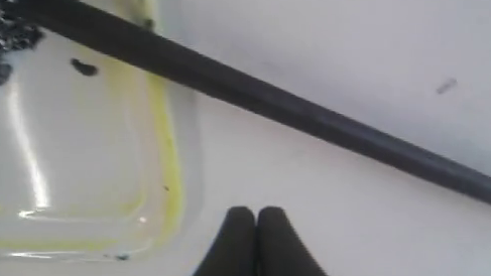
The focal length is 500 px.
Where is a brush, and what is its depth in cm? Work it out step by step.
Position in the image: (87, 25)
Endpoints: (239, 106), (252, 77)
Size in pixels = √((252 − 239)² + (106 − 77)²) = 32 px
Real size ≈ 1.1 cm
Distance from the camera = focal length × real size ÷ size in pixels = 500 × 1.1 ÷ 32 = 17.2 cm
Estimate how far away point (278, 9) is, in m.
0.171
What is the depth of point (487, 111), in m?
0.174
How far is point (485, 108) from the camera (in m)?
0.174
